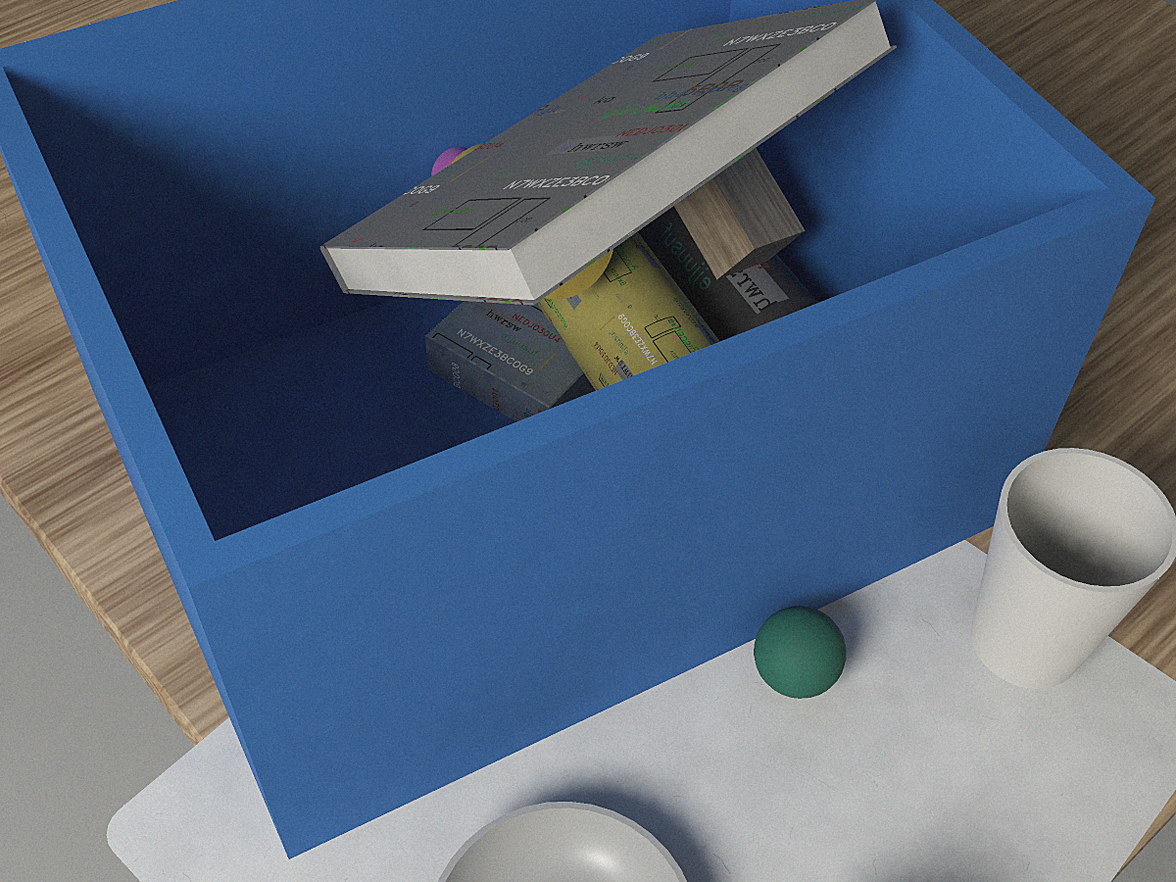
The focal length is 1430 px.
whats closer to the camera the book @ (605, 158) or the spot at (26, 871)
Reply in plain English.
Going with the book @ (605, 158).
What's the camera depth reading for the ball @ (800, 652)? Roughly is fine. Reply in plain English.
About 647 mm from the camera.
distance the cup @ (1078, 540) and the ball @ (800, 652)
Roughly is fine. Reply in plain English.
approx 146 mm
